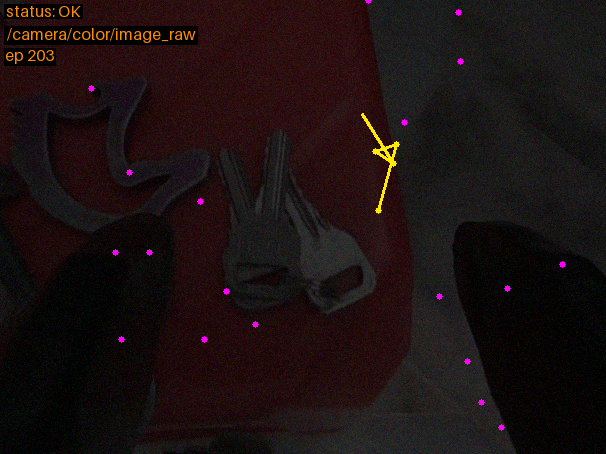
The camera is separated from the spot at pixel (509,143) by 666 millimetres.
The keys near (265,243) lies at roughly 130 millimetres from the camera.
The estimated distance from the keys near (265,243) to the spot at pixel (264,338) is 23 millimetres.
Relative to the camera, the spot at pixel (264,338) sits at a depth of 127 millimetres.
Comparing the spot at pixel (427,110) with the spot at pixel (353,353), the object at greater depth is the spot at pixel (427,110).
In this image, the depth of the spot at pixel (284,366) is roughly 126 millimetres.
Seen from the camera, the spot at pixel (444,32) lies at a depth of 723 millimetres.
